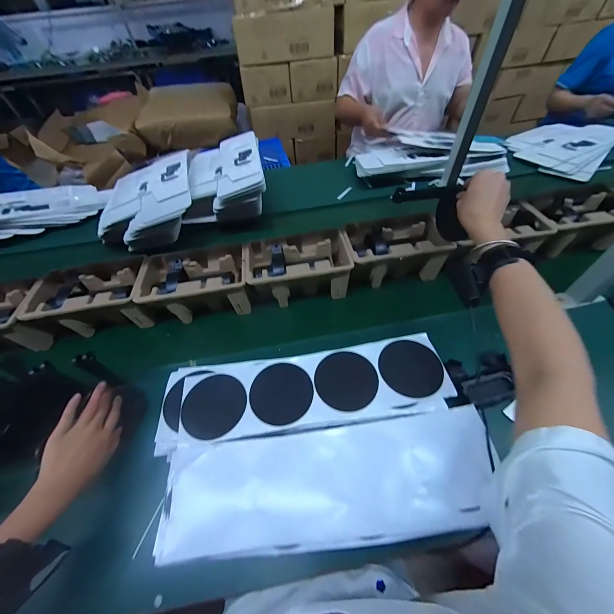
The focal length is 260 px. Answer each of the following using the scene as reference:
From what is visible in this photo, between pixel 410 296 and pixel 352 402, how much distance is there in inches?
15.56

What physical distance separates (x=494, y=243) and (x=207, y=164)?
0.958 meters

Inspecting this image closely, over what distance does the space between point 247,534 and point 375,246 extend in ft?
1.759

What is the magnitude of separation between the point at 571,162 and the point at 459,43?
67.1cm

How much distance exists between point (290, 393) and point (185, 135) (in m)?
1.712

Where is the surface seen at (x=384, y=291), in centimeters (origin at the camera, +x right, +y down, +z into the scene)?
(20.5, -4.0, 69.1)

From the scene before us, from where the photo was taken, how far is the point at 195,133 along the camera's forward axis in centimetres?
153.7

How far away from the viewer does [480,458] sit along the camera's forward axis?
1.007 feet

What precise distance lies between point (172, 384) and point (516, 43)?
265.4cm

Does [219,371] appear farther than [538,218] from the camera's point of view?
No

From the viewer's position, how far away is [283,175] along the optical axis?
1.013 m

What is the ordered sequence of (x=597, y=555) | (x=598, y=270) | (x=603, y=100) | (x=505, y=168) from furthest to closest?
(x=603, y=100) > (x=505, y=168) > (x=598, y=270) > (x=597, y=555)

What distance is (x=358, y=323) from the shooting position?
73.4 centimetres

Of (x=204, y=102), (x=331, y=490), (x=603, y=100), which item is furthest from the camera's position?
(x=204, y=102)

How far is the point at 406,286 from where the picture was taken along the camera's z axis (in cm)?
67.4

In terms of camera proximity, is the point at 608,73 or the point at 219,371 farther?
the point at 608,73

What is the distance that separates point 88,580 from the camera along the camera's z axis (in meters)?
0.359

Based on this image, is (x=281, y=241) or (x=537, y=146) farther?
(x=537, y=146)

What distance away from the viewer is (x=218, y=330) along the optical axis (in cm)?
66.1

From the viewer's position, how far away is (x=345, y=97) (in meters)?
1.173

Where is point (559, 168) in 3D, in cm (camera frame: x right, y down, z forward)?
(87.2, -47.6, 90.7)

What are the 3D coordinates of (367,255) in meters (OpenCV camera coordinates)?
(0.130, -0.108, 0.563)

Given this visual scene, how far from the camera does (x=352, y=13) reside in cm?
129.5
